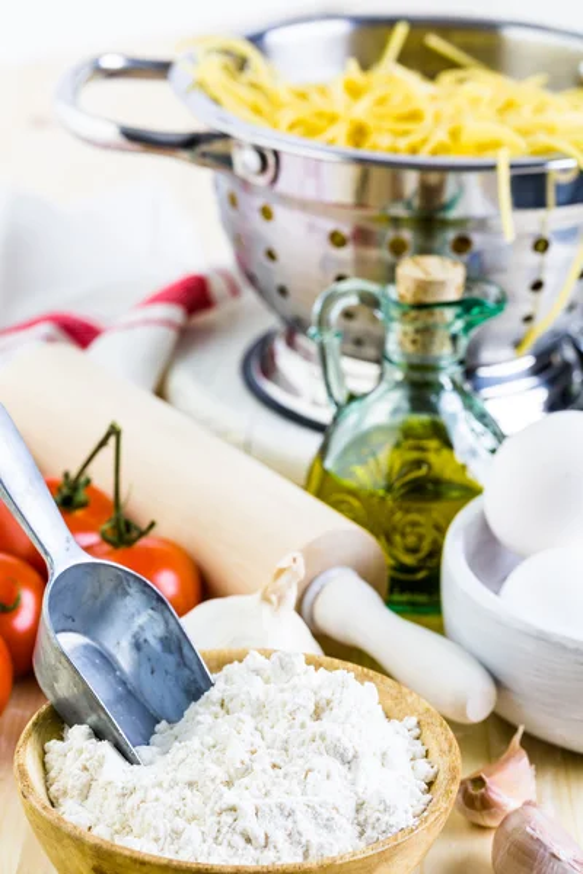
Operator: Set the gripper width for the cork stopper at column 427, row 290: how wide is it? Tell me briefly.
Robot: I'd estimate 2.4 centimetres.
Operator: Need the cork stopper at column 427, row 290's length. Tell me briefly.
Robot: 4.1 centimetres, roughly.
Operator: Report the longest visible dimension of the olive oil. Tell me briefly.
Robot: 8.7 centimetres or so.
